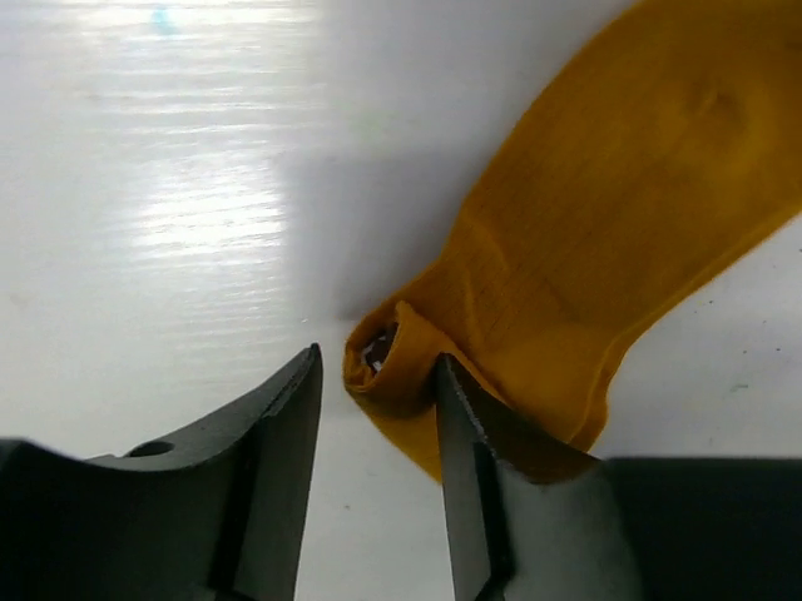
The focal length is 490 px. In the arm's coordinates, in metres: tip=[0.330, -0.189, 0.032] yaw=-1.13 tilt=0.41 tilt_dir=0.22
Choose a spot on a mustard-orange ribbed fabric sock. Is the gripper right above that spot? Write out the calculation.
Mustard-orange ribbed fabric sock: pixel (649, 165)
Where the gripper would land: (379, 361)
Error right in the image ≈ 0.080 m
Error up in the image ≈ 0.055 m
Image right, in the arm's axes = (cos(yaw), sin(yaw)) = (cos(-1.13), sin(-1.13)) = (0.427, -0.904)
Image up, in the arm's axes = (-sin(yaw), cos(yaw)) = (0.904, 0.427)
Move = error right * image right + error up * image up = 0.080 * (0.427, -0.904) + 0.055 * (0.904, 0.427) = (0.084, -0.049) m
Goal = tip + move = (0.330, -0.189) + (0.084, -0.049) = (0.414, -0.238) m
Length of the move = sqrt(0.084^2 + (-0.049)^2) = 0.097 m
Lined up (within 0.02 m)? 0.097 >= 0.02, so no
